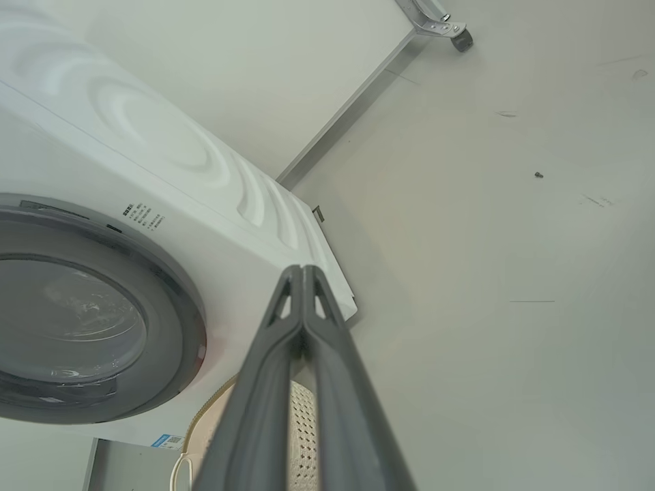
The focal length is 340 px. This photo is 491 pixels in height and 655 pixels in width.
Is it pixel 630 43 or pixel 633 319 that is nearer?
pixel 633 319

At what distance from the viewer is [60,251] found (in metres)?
0.38

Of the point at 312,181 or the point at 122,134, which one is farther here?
the point at 312,181

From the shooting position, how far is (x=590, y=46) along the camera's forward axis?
0.58 m

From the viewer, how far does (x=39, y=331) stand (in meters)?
0.51

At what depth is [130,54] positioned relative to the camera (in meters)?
0.79

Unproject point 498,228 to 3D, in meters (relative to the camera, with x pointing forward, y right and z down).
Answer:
(0.542, 0.258, -0.025)

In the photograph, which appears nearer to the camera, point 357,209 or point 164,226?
point 164,226

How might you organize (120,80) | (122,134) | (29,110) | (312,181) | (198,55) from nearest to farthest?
(29,110) < (122,134) < (120,80) < (198,55) < (312,181)

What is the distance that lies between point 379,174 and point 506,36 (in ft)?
1.20

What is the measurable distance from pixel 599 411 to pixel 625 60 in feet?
1.63

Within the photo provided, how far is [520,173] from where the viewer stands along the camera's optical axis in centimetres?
56.5

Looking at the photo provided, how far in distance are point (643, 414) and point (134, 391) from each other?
701mm

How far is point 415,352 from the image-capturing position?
0.53 meters

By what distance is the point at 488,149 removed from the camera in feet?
2.09

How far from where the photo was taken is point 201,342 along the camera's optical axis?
510 millimetres

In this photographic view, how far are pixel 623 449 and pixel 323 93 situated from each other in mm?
930

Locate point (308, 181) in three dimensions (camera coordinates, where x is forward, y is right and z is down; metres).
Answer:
(1.113, -0.066, -0.210)

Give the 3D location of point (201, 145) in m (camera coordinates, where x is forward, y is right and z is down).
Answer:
(0.666, -0.255, -0.202)

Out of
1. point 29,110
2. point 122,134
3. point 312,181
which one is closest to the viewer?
point 29,110

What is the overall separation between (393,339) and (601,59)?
54.0 centimetres

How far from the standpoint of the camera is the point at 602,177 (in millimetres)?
470

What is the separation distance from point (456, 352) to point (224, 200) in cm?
42.5
